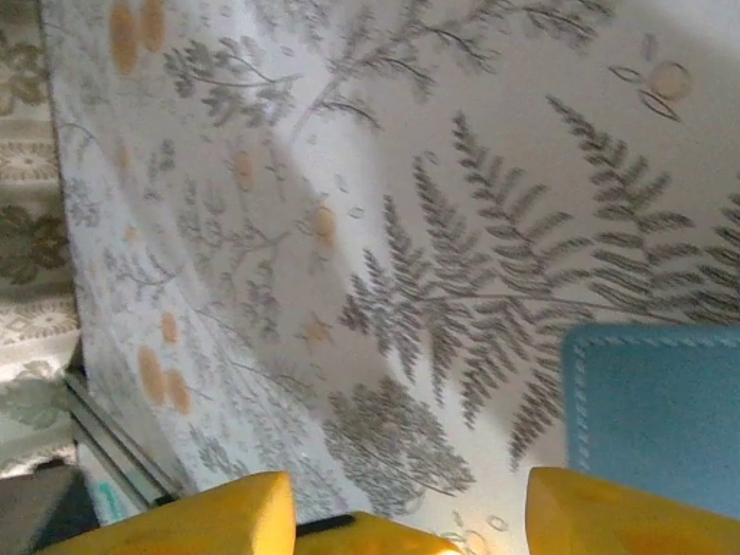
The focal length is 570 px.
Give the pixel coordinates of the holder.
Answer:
(719, 414)

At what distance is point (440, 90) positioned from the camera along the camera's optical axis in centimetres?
15.9

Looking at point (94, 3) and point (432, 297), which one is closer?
point (432, 297)

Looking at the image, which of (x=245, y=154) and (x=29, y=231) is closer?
(x=245, y=154)

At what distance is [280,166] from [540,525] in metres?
0.173

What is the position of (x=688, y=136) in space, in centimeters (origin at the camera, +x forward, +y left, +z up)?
(11.2, -6.6, 2.9)

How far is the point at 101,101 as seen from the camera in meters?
0.357

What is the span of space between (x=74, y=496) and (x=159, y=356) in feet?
0.744

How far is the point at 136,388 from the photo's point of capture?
39.8 cm

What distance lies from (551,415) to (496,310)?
3.2cm

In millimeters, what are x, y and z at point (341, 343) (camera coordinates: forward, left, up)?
(213, 11, -25)

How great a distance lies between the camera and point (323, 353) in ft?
0.731

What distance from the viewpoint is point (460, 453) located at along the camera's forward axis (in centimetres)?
17.6

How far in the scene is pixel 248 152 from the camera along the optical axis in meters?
0.239

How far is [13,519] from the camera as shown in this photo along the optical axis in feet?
0.390

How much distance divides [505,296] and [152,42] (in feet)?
0.774

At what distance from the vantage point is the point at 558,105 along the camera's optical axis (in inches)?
5.23
